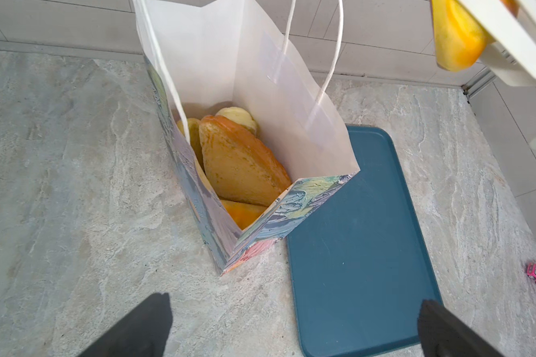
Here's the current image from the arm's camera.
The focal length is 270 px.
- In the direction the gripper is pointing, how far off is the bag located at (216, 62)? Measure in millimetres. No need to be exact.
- 273 mm
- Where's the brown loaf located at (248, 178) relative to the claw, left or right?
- Left
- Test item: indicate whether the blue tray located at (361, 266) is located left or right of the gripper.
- Right
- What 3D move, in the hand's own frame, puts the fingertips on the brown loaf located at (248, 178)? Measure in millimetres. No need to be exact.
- Left: 55 mm, down: 90 mm and forward: 225 mm
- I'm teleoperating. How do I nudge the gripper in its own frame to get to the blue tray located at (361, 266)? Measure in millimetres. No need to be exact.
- Right: 116 mm, down: 285 mm and forward: 269 mm
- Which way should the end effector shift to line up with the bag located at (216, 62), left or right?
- Left
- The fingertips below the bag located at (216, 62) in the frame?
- Yes
